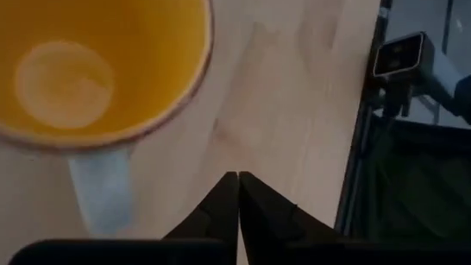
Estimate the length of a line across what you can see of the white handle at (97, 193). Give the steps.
Physical size ≈ 3.1 cm
Edge pixels: (77, 196), (130, 189)
Size in pixels = √((130 − 77)² + (196 − 189)²) = 53 px
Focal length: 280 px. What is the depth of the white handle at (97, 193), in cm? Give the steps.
Depth = focal length × physical size / size in pixels = 280 × 3.1 / 53 = 16.4 cm
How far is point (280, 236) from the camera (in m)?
0.060
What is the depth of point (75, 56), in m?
0.166
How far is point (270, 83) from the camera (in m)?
0.243
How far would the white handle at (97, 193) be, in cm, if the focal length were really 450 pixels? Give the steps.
Depth = focal length × physical size / size in pixels = 450 × 3.1 / 53 = 26.3 cm
